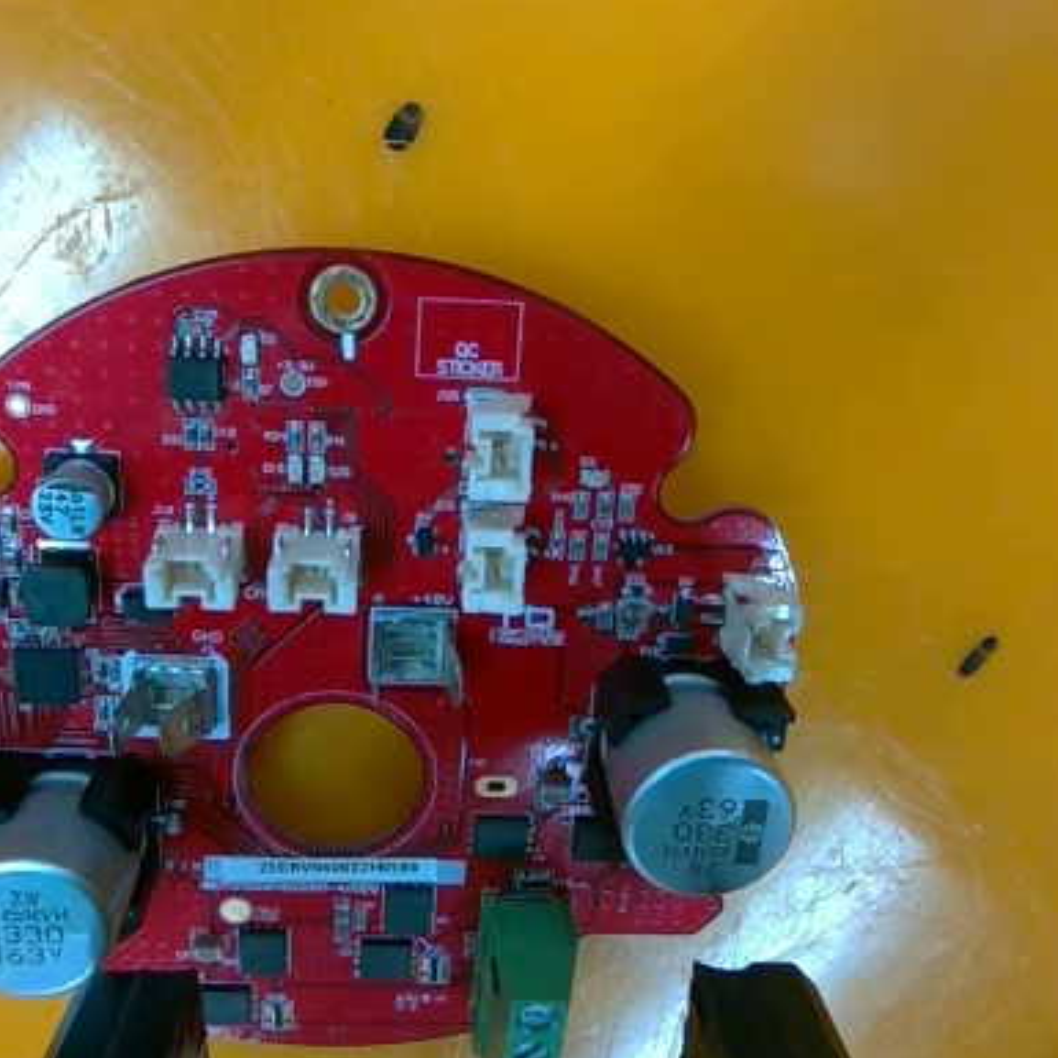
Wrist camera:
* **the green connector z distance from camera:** 4 inches
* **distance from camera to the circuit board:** 4 inches
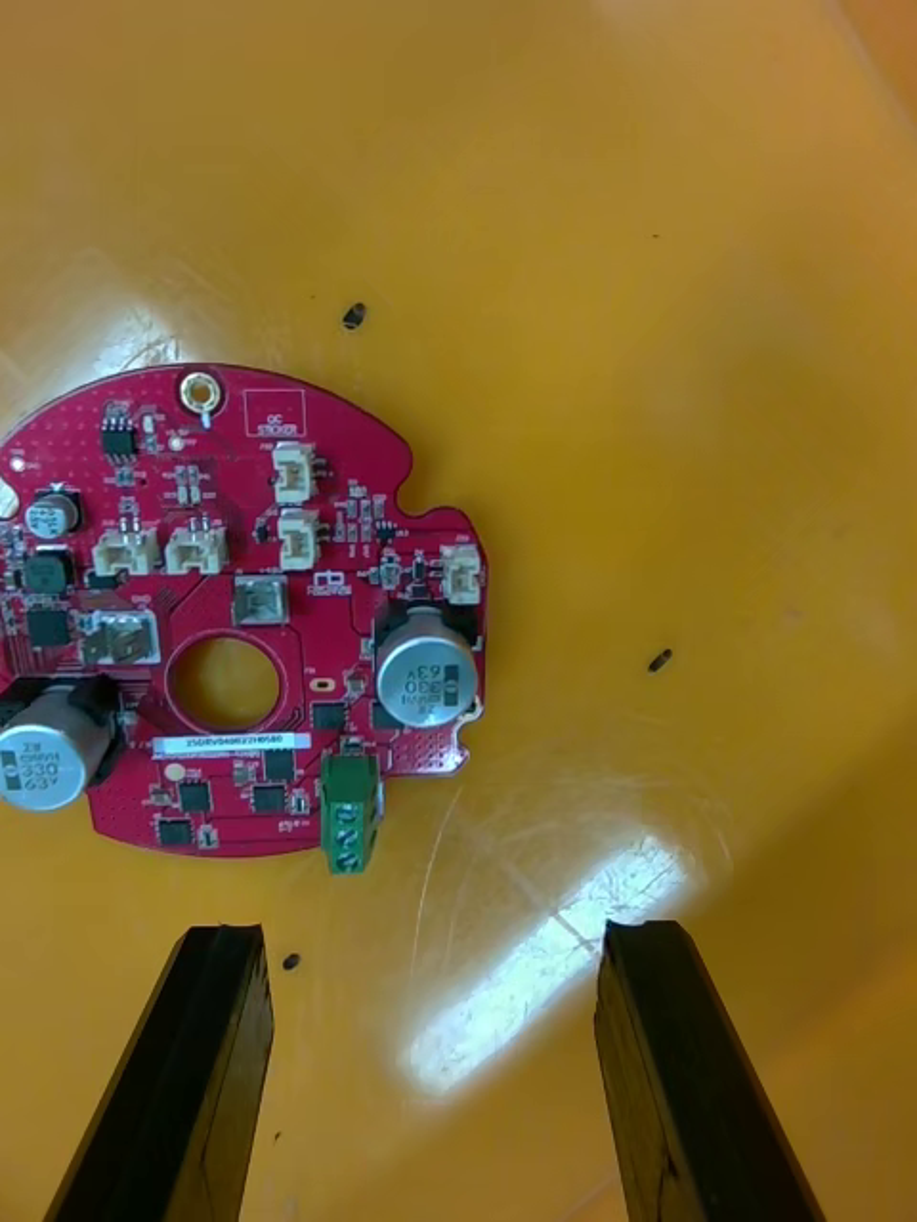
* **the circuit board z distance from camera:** 5 inches
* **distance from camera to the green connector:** 5 inches
